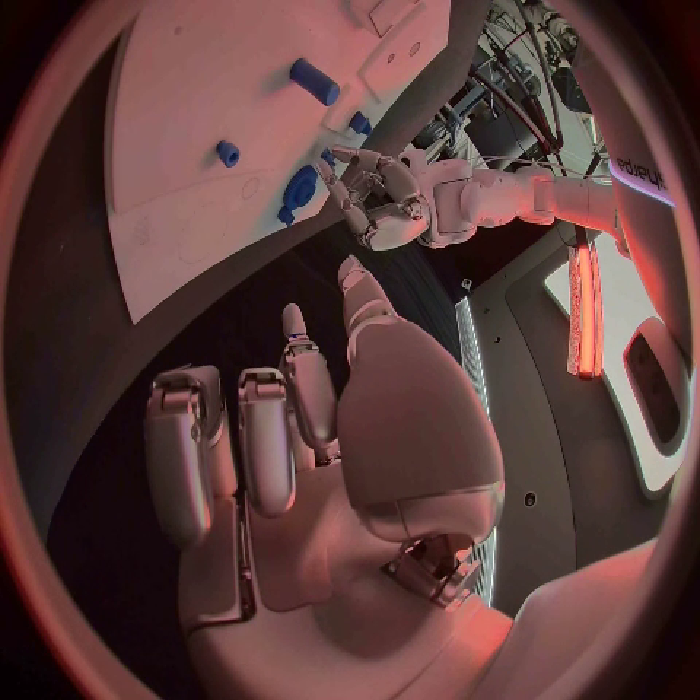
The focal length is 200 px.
> Estimate the distance between the camera and pixel (261, 200).
A. 30.4 in
B. 8.1 in
C. 58.8 in
D. 15.7 in
B
> Estimate the camera's range to the gear at (304, 191).
A. 9.7 in
B. 18.1 in
A
> Can you tell how far pixel (490, 277) is from the camera?
A. 89.8 in
B. 38.7 in
C. 58.9 in
A
